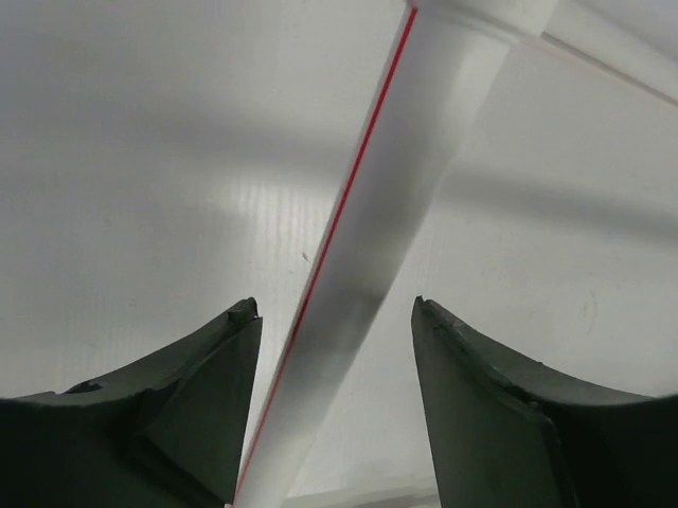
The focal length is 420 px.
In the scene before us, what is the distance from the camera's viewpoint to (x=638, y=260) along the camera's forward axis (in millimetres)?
424

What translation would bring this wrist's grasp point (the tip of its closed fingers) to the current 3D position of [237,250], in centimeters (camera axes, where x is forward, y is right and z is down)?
(9.9, -6.0, -2.3)

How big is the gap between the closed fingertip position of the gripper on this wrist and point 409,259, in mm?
163

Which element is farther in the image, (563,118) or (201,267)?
(563,118)

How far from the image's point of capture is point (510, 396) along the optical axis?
0.220 feet

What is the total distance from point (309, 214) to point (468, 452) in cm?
19.7

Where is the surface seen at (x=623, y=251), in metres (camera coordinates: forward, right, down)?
(0.410, 0.282, -0.009)

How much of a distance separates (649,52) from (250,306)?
43.3cm

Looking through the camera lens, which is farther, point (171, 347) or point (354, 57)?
point (354, 57)

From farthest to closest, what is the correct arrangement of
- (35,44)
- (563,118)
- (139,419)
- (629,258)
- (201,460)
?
(629,258)
(563,118)
(35,44)
(201,460)
(139,419)

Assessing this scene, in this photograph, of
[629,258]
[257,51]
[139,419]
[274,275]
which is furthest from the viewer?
[629,258]

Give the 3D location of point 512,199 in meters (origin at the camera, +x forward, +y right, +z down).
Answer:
(0.334, 0.138, -0.049)

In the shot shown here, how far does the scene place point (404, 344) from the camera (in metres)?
0.315

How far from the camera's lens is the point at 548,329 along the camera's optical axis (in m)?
0.384

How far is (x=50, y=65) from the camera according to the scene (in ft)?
0.638

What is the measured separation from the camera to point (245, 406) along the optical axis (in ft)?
0.406

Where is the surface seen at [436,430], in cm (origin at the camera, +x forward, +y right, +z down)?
(11.3, 2.6, 4.6)

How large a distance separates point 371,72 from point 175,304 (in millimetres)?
186

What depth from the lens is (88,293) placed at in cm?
21.9

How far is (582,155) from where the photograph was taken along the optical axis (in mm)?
358

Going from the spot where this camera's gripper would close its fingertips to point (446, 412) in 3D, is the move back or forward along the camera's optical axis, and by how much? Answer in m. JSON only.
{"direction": "back", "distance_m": 0.046}

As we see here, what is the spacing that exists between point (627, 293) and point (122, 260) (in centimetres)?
46.4

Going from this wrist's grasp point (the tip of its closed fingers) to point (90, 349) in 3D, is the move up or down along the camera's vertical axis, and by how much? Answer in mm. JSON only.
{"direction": "down", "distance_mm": 31}

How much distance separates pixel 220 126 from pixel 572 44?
0.288m

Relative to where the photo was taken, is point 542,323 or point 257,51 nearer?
point 257,51

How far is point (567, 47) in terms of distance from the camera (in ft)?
1.074

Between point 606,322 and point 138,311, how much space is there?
431 mm
